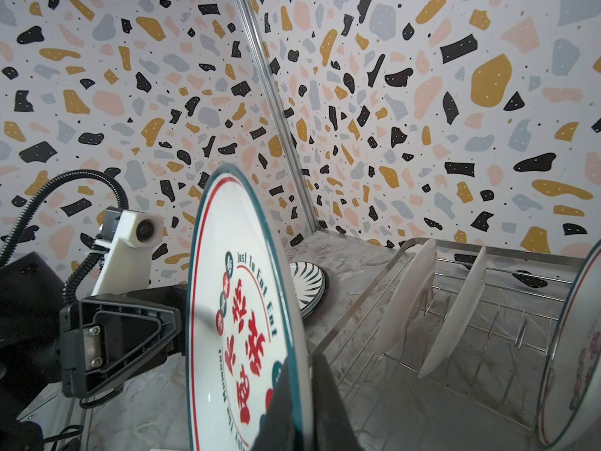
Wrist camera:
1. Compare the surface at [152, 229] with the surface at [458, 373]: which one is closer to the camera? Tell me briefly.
The surface at [152, 229].
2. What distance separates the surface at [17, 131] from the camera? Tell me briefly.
Around 21.3 inches.
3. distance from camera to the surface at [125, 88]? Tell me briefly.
Depth: 24.7 inches.
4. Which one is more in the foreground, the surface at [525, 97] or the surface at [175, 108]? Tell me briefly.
The surface at [525, 97] is closest.
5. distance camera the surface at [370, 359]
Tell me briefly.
I'd estimate 16.6 inches.
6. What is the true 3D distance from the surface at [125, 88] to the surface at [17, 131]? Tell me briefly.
Estimated: 9.0 inches.
